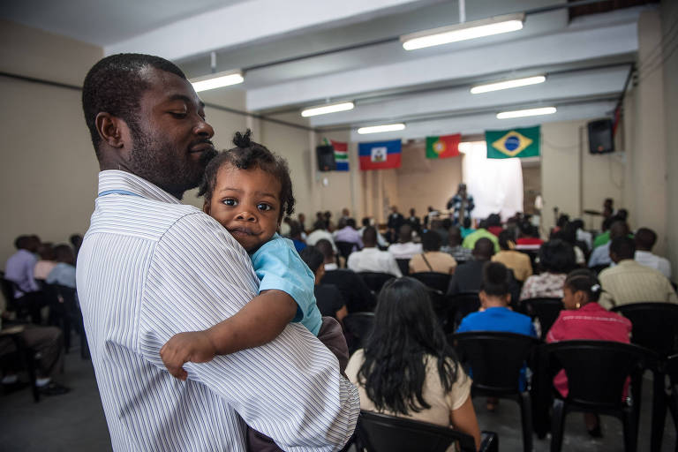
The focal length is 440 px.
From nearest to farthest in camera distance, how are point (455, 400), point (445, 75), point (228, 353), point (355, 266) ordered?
1. point (228, 353)
2. point (455, 400)
3. point (355, 266)
4. point (445, 75)

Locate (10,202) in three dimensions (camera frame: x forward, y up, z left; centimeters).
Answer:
(613, 32, 455)

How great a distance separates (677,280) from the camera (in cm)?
618

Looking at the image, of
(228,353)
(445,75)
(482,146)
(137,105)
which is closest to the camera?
(228,353)

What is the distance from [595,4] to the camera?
21.3ft

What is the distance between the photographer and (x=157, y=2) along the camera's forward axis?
5652 mm

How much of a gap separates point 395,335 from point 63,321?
197 inches

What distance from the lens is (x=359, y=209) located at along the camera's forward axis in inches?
614

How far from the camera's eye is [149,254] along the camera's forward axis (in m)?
0.71

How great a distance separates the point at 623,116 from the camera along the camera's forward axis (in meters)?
11.2

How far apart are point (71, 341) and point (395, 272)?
4276 mm

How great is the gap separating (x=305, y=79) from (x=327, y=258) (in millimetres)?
6053

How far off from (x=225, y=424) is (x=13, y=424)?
3.76 m

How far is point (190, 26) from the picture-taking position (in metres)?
6.24

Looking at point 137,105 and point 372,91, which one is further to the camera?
point 372,91

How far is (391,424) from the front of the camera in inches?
64.2

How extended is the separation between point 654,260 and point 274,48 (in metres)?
6.03

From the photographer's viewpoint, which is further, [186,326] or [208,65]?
[208,65]

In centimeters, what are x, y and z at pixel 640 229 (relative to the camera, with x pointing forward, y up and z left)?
(497, -4, -339)

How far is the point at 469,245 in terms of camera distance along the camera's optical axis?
6.47 meters

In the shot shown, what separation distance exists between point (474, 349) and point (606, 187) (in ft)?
40.8

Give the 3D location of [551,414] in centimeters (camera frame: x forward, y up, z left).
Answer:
(278, -119, -134)

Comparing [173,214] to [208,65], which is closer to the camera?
[173,214]
